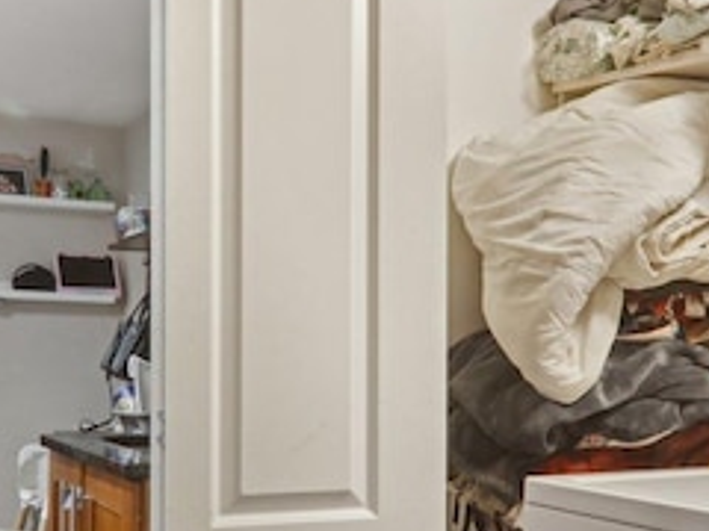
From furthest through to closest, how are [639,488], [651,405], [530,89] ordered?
[530,89], [651,405], [639,488]

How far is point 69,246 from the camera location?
414 centimetres

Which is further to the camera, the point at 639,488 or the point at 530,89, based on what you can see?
the point at 530,89

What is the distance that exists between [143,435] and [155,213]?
40.9 inches

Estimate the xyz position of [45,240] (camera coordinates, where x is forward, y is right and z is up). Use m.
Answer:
(4.06, -1.29, 0.10)

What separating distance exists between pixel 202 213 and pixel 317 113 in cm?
25

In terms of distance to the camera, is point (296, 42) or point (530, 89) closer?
point (296, 42)

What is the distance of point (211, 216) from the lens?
147 centimetres

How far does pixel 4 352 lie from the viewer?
393 centimetres

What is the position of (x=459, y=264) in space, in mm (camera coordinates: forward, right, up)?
(1891, 197, -1)

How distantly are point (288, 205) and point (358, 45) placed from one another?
289 millimetres

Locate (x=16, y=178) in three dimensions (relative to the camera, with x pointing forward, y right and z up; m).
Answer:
(3.99, -1.38, 0.35)

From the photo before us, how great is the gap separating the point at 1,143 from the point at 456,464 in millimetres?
2883

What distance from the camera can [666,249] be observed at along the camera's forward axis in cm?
161

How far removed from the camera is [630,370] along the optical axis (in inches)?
64.2

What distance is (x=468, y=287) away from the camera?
1.89 meters

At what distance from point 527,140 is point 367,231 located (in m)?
0.32

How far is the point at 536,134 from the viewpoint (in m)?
1.66

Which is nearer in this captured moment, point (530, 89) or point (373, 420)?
point (373, 420)

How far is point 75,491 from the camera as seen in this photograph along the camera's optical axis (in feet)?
7.48

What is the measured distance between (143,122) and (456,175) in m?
2.59

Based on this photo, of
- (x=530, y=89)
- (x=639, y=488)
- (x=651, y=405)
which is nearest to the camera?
(x=639, y=488)

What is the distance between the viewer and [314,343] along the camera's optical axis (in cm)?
152
